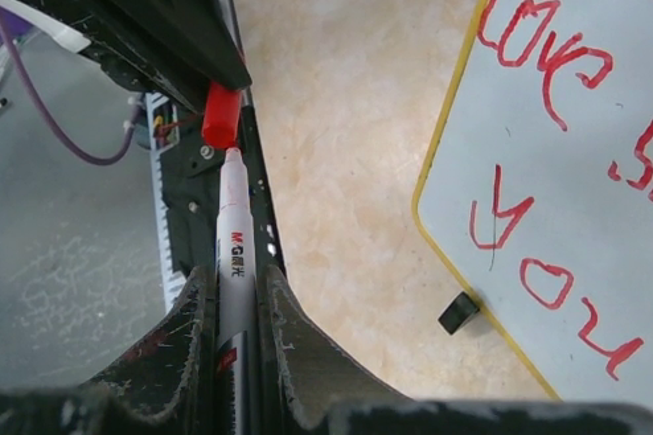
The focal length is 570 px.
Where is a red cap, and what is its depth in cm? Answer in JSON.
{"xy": [222, 109], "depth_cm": 18.6}
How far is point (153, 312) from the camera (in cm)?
54.3
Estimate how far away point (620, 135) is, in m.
0.225
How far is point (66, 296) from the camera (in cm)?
62.7
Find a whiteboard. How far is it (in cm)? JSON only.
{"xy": [631, 271], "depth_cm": 24.1}
